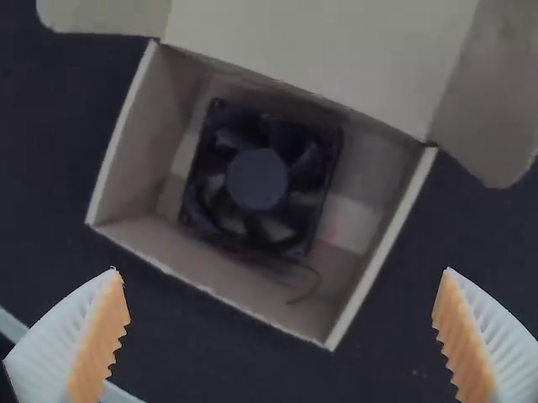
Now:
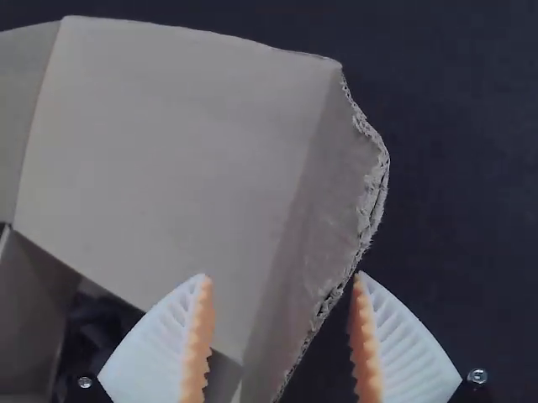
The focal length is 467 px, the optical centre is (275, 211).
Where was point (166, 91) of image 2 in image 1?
out of view
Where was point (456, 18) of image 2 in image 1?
out of view
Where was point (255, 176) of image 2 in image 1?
out of view
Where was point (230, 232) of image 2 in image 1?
[416, 36]
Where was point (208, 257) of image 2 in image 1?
[396, 54]
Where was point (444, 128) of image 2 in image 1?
out of view
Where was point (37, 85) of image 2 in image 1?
out of view
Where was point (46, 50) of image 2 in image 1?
out of view
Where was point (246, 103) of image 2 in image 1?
out of view
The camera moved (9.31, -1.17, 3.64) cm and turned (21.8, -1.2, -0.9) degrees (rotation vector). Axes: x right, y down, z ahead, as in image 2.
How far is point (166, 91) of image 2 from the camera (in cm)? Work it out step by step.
In image 1: out of view, so can't triangulate
Estimated depth ~ 19.3 cm
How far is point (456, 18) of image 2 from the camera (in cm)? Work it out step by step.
In image 1: out of view, so can't triangulate
Estimated depth ~ 30.8 cm
